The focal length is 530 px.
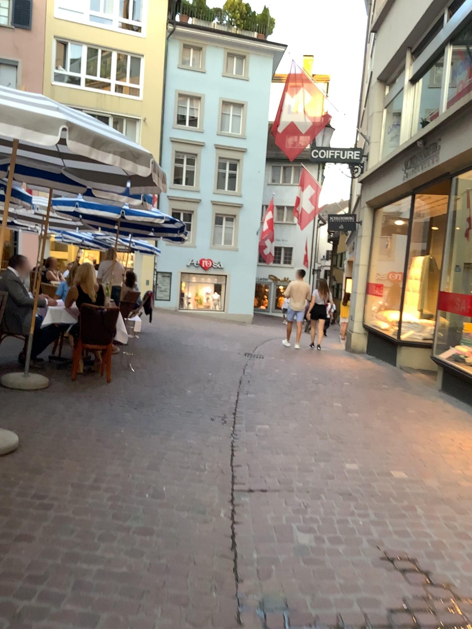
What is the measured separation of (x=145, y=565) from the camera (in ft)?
7.94

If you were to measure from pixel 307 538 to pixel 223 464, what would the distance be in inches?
44.2

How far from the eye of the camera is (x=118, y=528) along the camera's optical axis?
107 inches

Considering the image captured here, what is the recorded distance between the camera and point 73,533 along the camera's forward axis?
262cm

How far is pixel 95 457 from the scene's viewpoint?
3.62 m

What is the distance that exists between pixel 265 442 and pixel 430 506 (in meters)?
1.45

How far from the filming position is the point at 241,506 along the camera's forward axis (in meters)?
3.16

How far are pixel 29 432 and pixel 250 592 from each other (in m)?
2.29

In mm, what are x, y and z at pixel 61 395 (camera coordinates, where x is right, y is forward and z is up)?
(-1644, 4977, -834)

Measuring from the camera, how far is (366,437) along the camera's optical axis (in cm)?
453

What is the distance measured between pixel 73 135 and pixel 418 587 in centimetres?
277

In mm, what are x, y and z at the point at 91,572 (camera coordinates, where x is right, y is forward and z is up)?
(-634, 2311, -1165)

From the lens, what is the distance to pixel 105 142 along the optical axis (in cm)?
283

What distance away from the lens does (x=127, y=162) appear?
294cm

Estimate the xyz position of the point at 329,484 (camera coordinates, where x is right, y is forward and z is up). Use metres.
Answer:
(0.64, 3.55, -1.19)

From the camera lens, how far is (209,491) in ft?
10.9
